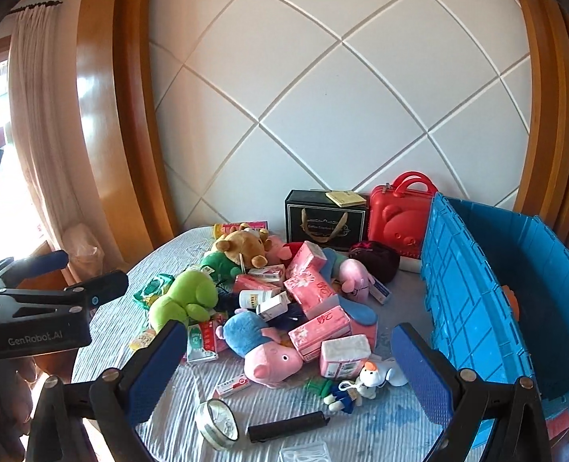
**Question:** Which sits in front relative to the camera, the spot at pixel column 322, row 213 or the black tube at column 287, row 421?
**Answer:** the black tube at column 287, row 421

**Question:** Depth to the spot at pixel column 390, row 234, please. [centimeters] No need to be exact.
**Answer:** 72 cm

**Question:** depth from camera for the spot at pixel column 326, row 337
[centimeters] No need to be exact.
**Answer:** 44 cm

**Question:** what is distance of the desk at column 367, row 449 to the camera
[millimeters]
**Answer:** 297 mm

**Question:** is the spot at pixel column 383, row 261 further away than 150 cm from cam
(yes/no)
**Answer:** no

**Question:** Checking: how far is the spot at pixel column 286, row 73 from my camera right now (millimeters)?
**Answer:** 675 mm

